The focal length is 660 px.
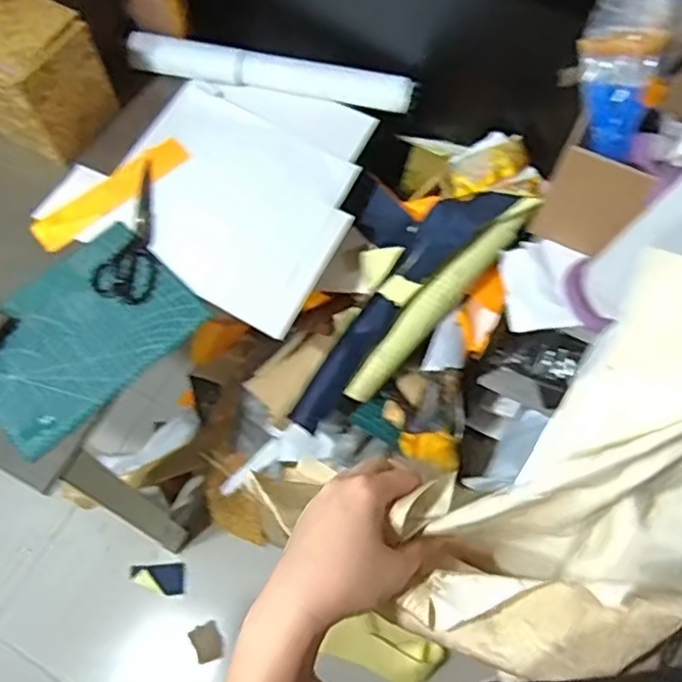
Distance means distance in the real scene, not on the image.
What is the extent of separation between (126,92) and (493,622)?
0.985m

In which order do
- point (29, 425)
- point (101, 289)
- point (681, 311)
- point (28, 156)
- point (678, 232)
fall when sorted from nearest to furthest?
point (681, 311) → point (678, 232) → point (29, 425) → point (101, 289) → point (28, 156)

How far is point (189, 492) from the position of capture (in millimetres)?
1421

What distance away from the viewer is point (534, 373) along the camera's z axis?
0.962 metres

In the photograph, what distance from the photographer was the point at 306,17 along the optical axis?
43.48 inches

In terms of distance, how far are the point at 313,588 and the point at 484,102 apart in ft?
2.858

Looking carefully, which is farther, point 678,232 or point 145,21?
point 145,21

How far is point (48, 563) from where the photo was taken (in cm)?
141.6

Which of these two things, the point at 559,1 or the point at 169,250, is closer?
the point at 559,1

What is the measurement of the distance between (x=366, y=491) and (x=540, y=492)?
10.5 centimetres

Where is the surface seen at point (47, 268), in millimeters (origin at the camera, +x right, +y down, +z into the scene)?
(-407, -100, 904)

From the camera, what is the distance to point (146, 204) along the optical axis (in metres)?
0.954

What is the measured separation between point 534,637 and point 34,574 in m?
1.315

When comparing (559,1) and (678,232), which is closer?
(678,232)

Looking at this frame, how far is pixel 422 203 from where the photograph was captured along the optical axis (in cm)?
109.4

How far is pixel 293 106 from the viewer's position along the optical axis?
1028mm

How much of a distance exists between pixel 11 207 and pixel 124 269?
0.211 metres

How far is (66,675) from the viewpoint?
1.346 m

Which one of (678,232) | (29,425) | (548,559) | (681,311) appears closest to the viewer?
(681,311)

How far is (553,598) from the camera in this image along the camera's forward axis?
395mm

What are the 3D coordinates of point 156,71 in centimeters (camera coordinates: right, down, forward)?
(-29.6, -43.0, 105.9)

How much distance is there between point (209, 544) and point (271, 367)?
596 mm

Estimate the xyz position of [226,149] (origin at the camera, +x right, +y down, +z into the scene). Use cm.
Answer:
(-17.4, -28.9, 100.0)
